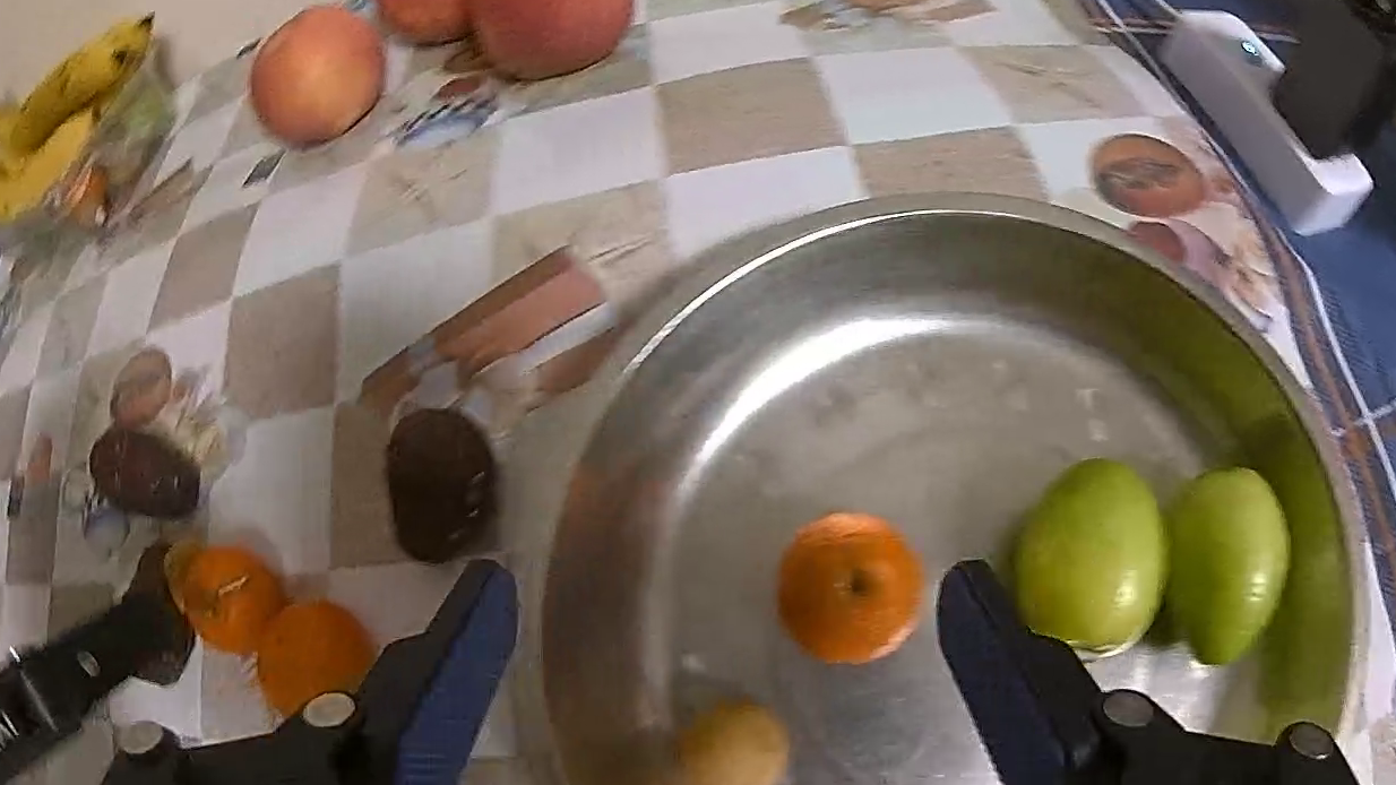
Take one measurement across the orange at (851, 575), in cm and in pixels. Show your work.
Actual size ≈ 3.7 cm
Endpoints: (851, 512), (851, 662)
Apparent size = 662 - 512 = 150 px
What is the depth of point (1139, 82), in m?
0.241
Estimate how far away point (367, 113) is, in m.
0.303
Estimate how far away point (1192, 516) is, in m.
0.150
